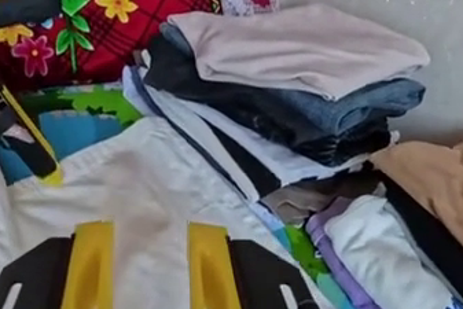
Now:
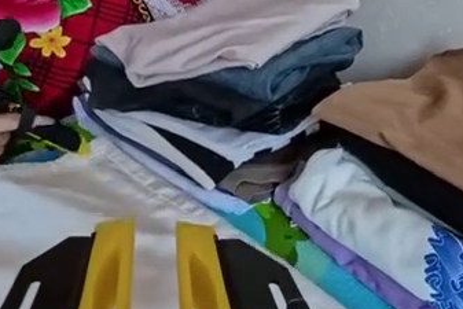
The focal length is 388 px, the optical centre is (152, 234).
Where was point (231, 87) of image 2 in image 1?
[301, 110]
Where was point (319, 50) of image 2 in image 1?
[386, 96]
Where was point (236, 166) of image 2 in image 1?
[283, 186]
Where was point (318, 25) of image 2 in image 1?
[391, 72]
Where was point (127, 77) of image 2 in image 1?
[195, 66]
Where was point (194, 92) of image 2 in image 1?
[262, 104]
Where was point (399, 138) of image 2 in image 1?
[445, 208]
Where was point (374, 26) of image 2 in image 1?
[434, 85]
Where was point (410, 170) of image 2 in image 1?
[446, 242]
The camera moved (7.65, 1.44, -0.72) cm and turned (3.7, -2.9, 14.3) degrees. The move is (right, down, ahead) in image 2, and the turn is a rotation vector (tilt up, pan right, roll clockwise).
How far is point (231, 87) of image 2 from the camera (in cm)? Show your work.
Match in image 1: (301, 110)
Lens distortion: too large to triangulate
Estimated depth ≈ 51.0 cm
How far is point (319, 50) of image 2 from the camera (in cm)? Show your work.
Match in image 1: (386, 96)
Lens distortion: too large to triangulate
Estimated depth ≈ 53.3 cm
